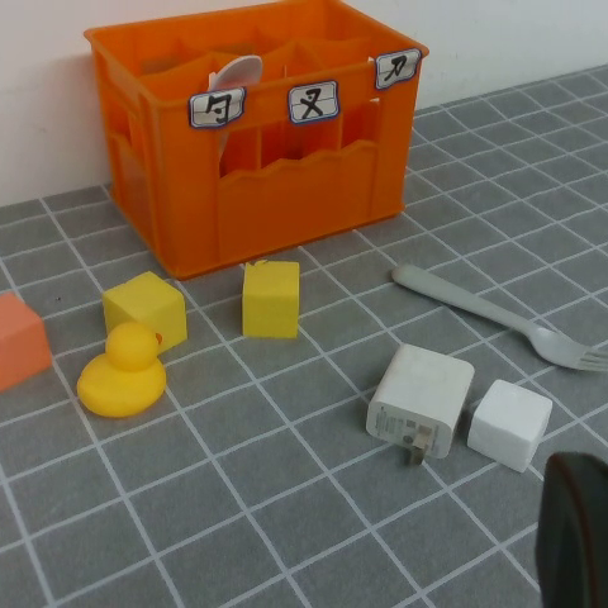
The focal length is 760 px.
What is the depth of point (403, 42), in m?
0.540
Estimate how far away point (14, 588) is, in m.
0.361
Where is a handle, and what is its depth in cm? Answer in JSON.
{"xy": [416, 279], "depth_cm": 54.0}
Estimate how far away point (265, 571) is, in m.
0.363
